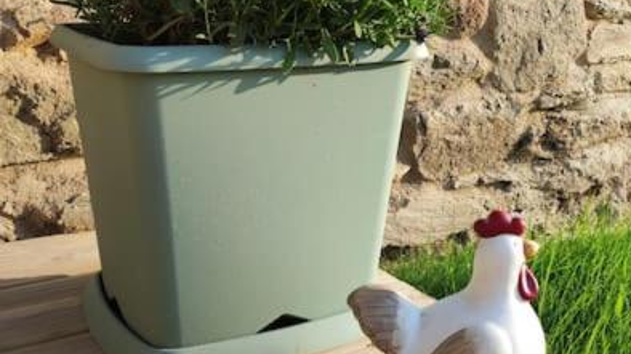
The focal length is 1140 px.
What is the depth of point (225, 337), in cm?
93.0
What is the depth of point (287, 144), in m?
0.929
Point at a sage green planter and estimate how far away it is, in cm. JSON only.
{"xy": [233, 197], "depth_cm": 90.8}
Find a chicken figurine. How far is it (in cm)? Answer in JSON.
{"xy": [466, 327], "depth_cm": 86.7}
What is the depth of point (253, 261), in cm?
92.6
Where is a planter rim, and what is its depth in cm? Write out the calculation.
Pixel: (215, 53)
Edges: (52, 40), (426, 56)
Size in pixels = √((426 - 52)² + (56 - 40)²) = 374 px
Physical size ≈ 29.0 cm
Distance from the camera = focal length · physical size / size in pixels = 1140 · 29.0 / 374 = 88.4 cm
